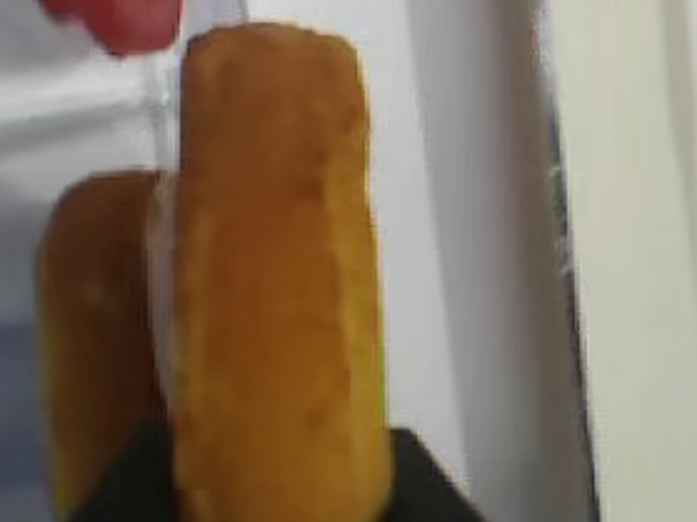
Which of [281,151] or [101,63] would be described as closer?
[281,151]

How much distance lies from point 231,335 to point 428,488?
22 mm

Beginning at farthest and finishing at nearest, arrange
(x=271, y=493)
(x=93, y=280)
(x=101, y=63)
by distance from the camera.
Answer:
1. (x=101, y=63)
2. (x=93, y=280)
3. (x=271, y=493)

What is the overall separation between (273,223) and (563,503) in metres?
0.194

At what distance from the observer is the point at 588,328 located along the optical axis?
0.263m

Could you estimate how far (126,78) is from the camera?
0.249m

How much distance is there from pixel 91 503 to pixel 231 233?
0.080ft

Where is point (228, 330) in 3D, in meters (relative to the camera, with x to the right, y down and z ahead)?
(-0.009, 0.005, 0.095)

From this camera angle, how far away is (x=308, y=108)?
0.100m

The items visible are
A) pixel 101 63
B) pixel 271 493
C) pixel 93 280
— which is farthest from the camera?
pixel 101 63

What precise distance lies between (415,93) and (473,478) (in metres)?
0.086

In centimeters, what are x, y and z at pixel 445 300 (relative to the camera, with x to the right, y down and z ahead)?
(2.1, 0.9, 26.4)

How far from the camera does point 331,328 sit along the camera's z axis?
96 mm

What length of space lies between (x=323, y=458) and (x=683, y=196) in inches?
7.14

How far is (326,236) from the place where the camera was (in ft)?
0.318

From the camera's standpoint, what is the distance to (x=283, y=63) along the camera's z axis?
10.2 centimetres

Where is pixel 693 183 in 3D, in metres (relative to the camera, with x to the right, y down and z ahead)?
(0.071, -0.016, 0.259)

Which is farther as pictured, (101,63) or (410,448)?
(101,63)

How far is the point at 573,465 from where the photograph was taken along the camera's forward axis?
27.3 cm

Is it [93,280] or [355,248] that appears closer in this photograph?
[355,248]

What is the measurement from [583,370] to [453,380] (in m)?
0.028

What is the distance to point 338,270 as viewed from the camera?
0.097m

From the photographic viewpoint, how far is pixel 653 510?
0.274 m
